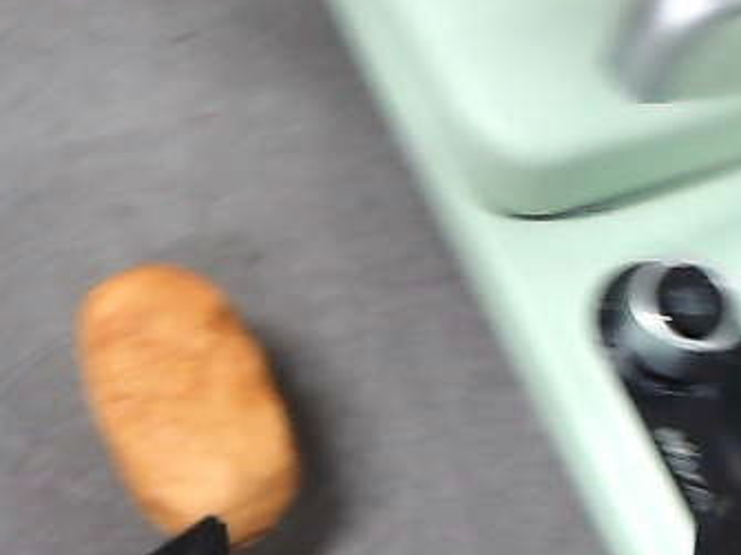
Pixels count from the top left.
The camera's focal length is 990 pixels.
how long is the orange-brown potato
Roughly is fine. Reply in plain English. At full length, the orange-brown potato measures close to 92 mm.
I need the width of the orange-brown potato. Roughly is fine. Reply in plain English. Edge to edge, the orange-brown potato spans 50 mm.
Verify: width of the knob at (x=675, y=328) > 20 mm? Yes.
